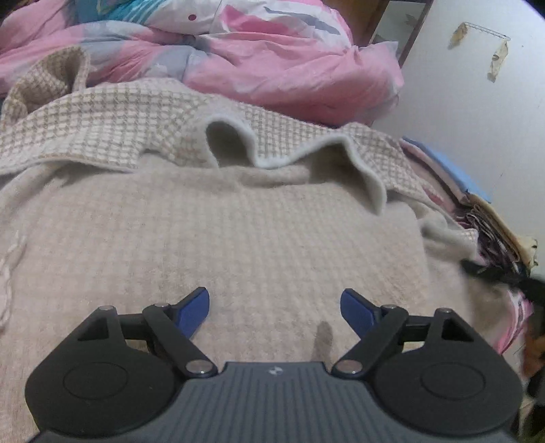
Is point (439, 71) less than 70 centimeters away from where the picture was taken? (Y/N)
N.
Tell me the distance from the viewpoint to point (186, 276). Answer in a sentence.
Measured from the camera, point (186, 276) is 15.9 centimeters away.
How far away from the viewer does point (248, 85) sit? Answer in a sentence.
The distance from the camera to point (248, 85) comes out to 47.1 centimeters.
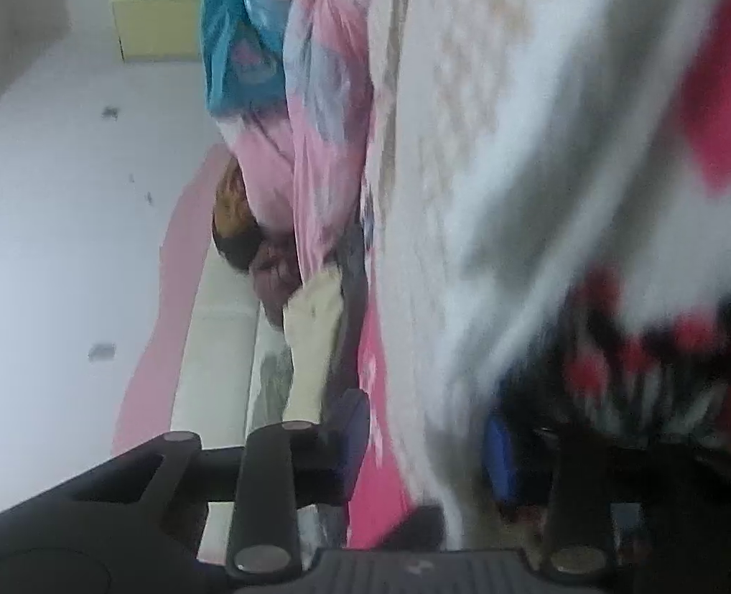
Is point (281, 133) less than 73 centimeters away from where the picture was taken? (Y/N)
N.
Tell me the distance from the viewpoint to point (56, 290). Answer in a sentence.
Measured from the camera, point (56, 290) is 154.7 centimeters away.
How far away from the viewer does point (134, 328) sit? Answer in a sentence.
The distance from the camera to point (134, 328) comes out to 148.8 centimeters.
